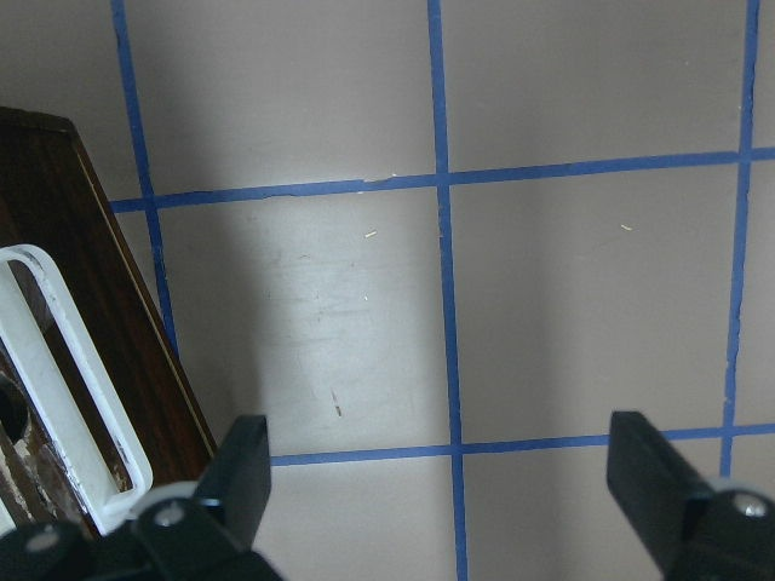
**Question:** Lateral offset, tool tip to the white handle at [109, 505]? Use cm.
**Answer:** left: 18.4 centimeters

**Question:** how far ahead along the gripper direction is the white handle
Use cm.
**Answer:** 14.7 centimeters

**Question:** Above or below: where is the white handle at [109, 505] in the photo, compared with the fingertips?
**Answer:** below

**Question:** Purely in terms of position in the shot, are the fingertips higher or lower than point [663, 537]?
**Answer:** higher

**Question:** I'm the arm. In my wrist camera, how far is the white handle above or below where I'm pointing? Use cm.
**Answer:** down: 12.2 centimeters

